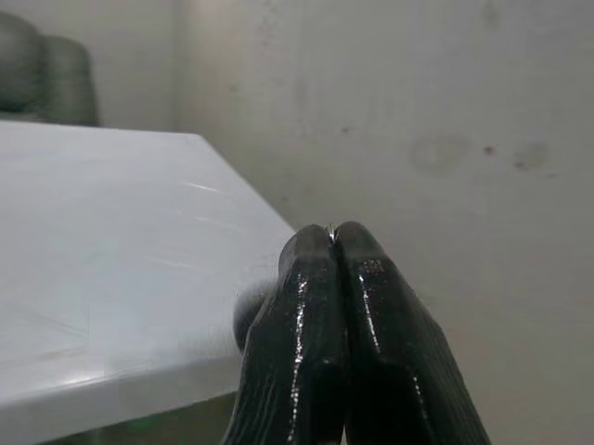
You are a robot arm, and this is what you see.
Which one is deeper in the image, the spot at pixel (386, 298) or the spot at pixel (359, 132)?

spot at pixel (359, 132)

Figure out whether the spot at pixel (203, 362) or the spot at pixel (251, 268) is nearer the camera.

spot at pixel (203, 362)

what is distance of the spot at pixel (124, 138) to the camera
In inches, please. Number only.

33.3

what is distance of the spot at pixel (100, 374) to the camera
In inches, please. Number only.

8.8

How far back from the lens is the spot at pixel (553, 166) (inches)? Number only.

12.5

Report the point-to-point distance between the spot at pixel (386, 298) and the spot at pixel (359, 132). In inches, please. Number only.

20.8

